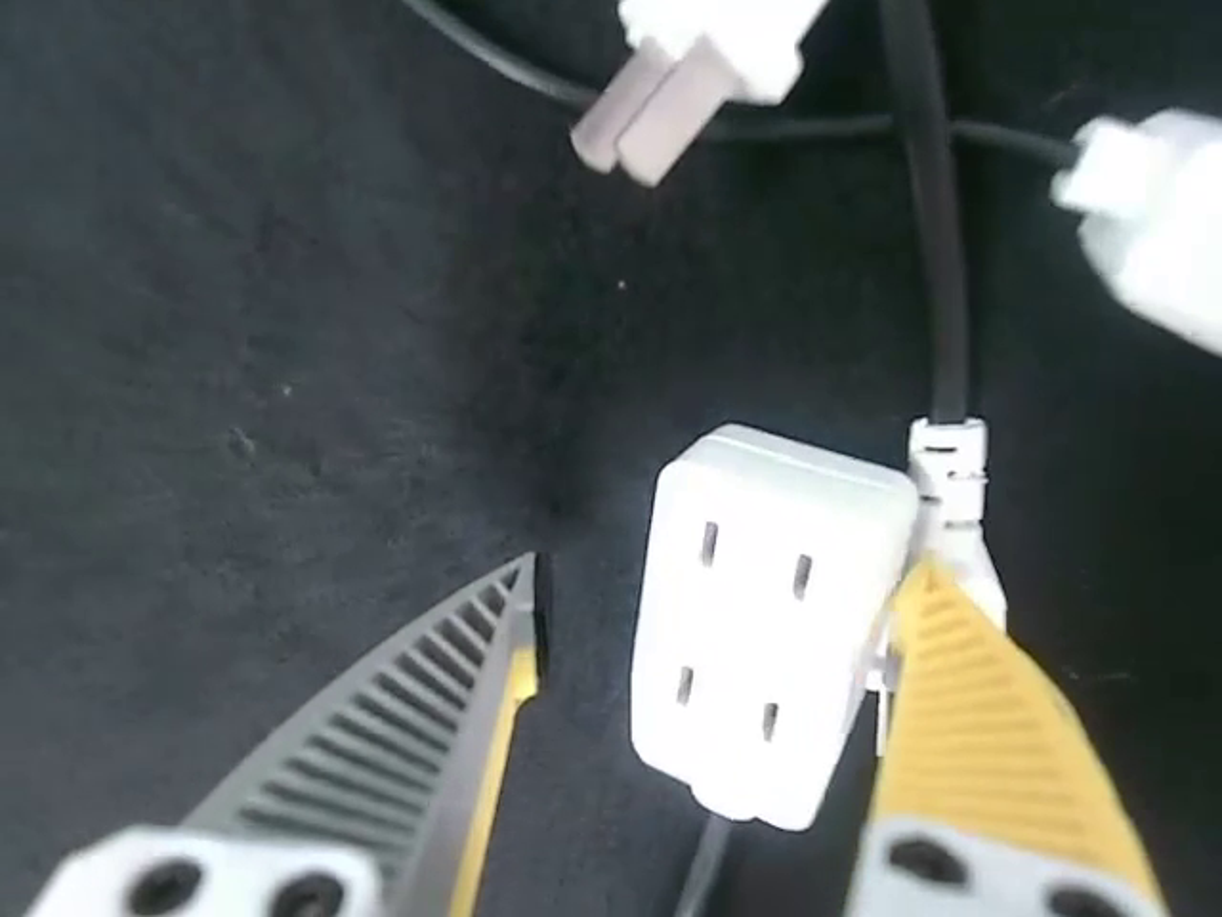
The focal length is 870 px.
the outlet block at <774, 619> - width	1.2 in.
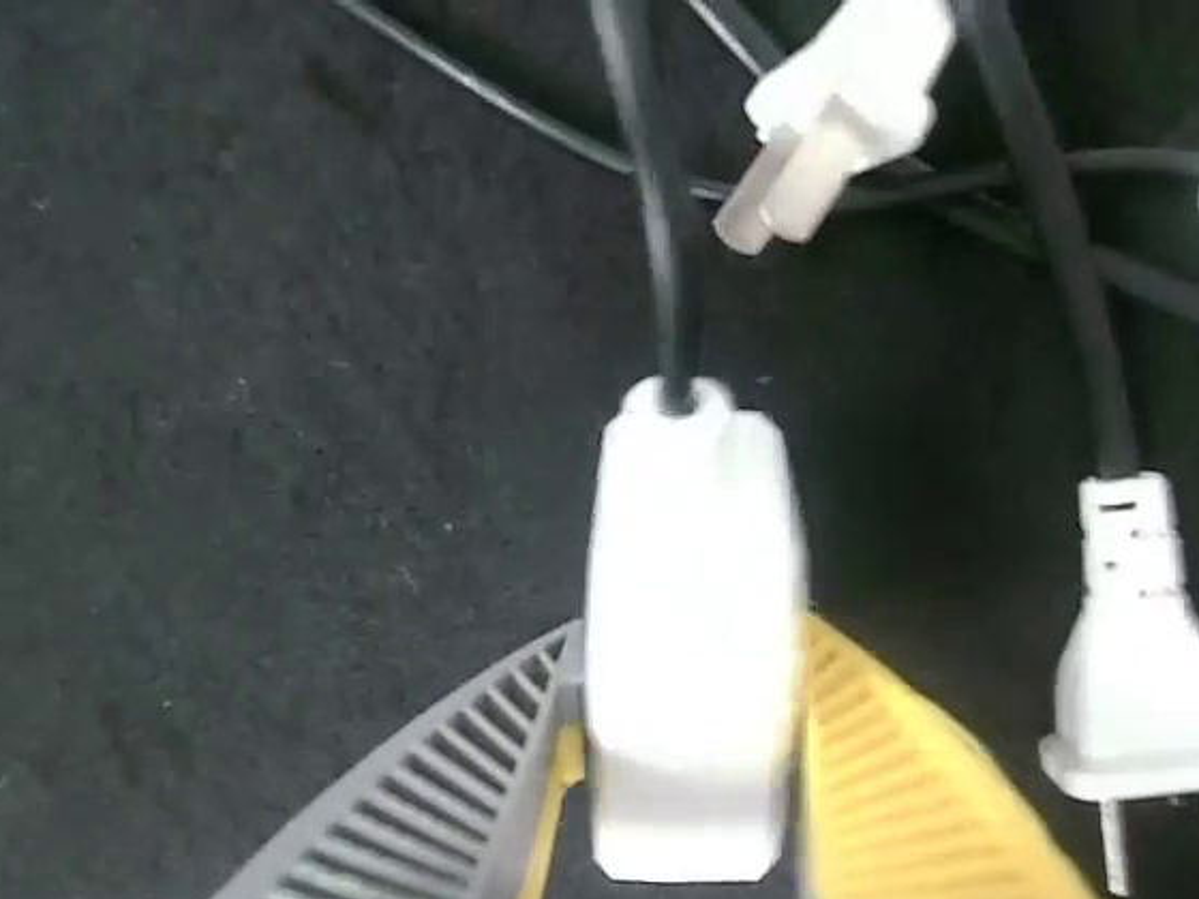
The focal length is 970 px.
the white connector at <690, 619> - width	0.9 in.
